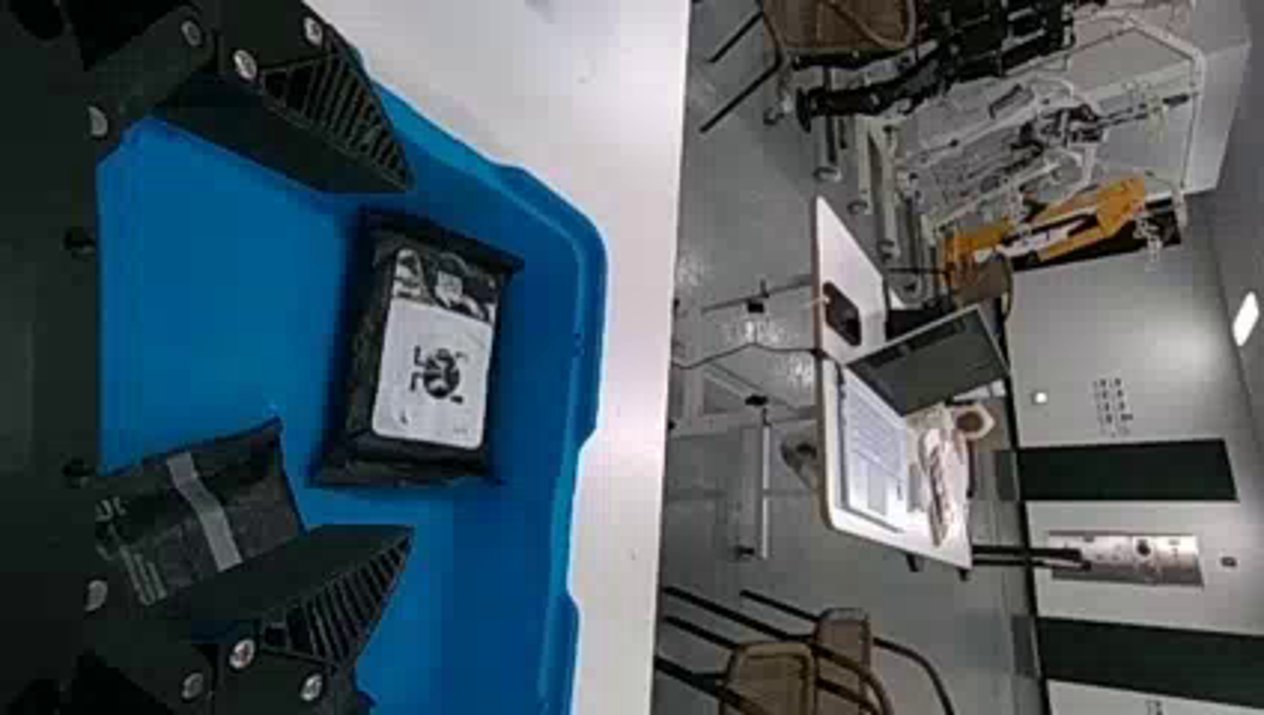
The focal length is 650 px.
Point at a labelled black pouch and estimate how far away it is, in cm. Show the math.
Pixel: (418, 418)
Edge pixels: (402, 483), (439, 227)
Span in pixels = √((439 - 402)² + (483 - 227)²) = 259 px
Physical span ≈ 13.0 cm
Depth = focal length · physical span / span in pixels = 650 · 13.0 / 259 = 32.6 cm
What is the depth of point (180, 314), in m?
0.251
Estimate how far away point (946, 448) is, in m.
1.689
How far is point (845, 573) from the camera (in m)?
3.037
